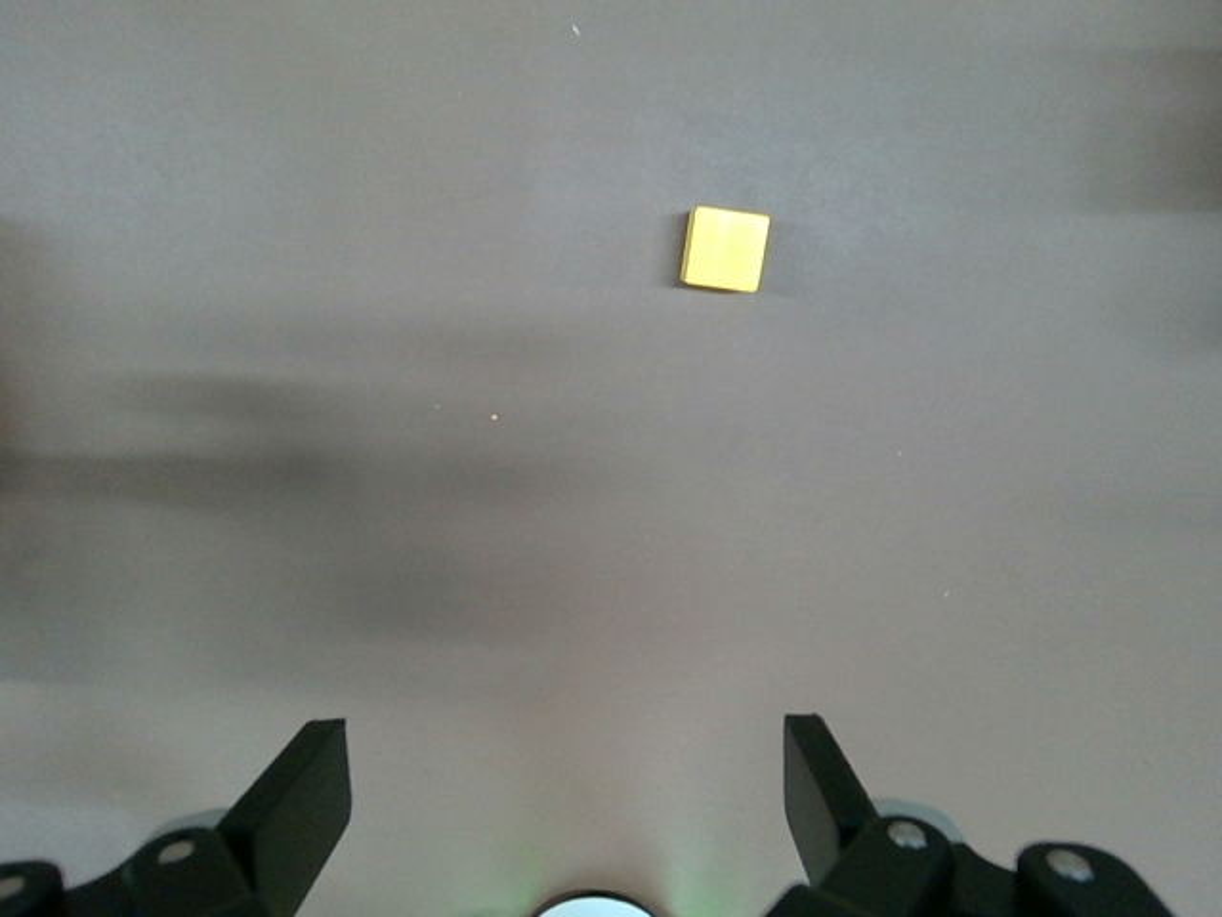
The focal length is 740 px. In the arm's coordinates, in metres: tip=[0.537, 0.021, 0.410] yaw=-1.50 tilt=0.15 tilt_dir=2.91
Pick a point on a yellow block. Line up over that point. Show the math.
Yellow block: at (722, 253)
Spot straight below the gripper: (619, 400)
Error right in the image ≈ 0.071 m
Error up in the image ≈ 0.106 m
Image right, in the arm's axes = (cos(yaw), sin(yaw)) = (cos(-1.50), sin(-1.50)) = (0.071, -0.997)
Image up, in the arm's axes = (-sin(yaw), cos(yaw)) = (0.997, 0.071)
Move = error right * image right + error up * image up = 0.071 * (0.071, -0.997) + 0.106 * (0.997, 0.071) = (0.111, -0.063) m
Goal = tip + move = (0.537, 0.021) + (0.111, -0.063) = (0.648, -0.042) m
Length of the move = sqrt(0.111^2 + (-0.063)^2) = 0.128 m
Lined up already (within 0.02 m)? 0.128 >= 0.02, so no
